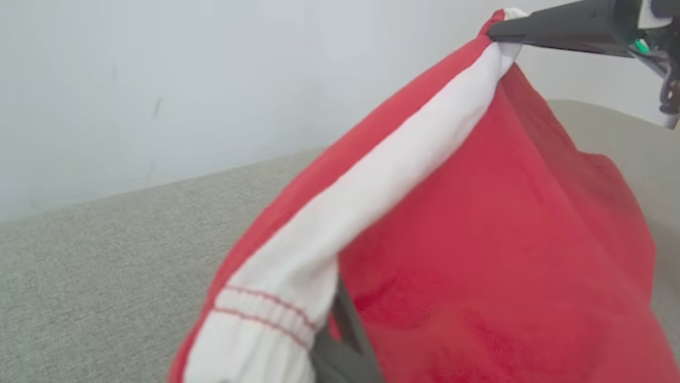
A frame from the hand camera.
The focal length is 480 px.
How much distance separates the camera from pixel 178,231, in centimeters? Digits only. 26.5
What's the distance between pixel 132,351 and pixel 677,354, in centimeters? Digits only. 25.5
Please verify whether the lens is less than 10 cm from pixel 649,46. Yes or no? No.
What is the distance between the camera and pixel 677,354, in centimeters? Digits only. 23.2
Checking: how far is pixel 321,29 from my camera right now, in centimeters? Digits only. 52.9
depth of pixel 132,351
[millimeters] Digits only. 177
